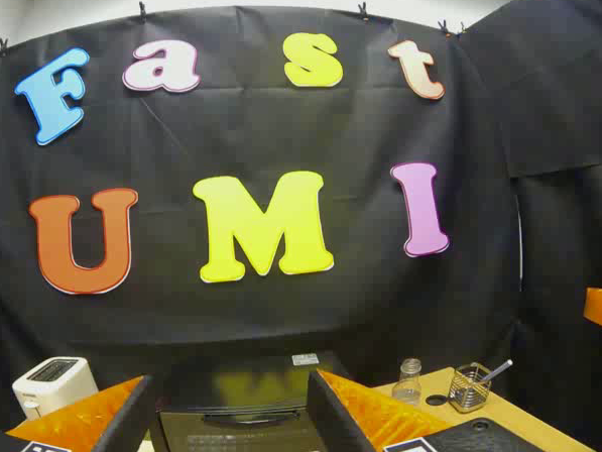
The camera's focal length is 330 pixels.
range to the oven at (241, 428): 14 in
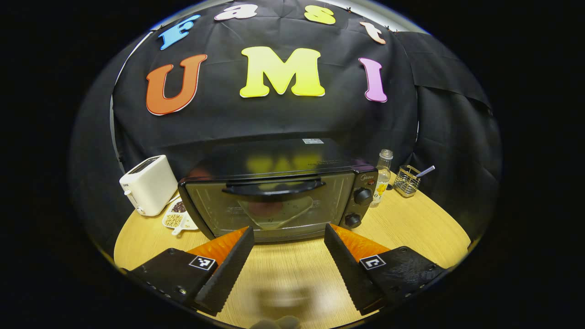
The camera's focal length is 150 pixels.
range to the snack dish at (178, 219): 11 in
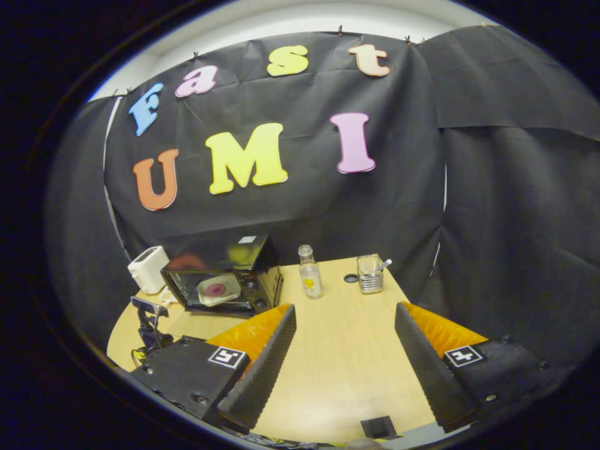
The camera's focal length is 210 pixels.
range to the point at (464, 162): 24 in
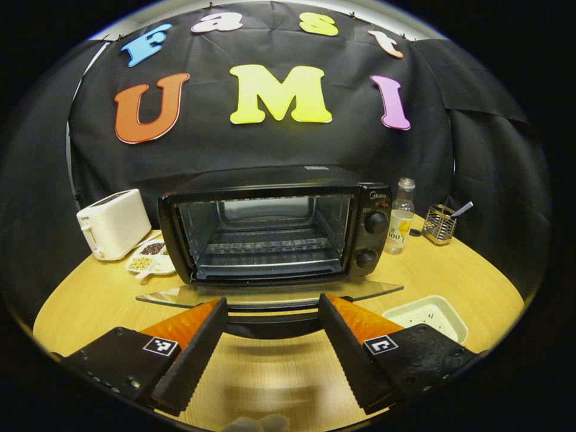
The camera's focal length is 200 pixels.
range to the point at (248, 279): 11 in
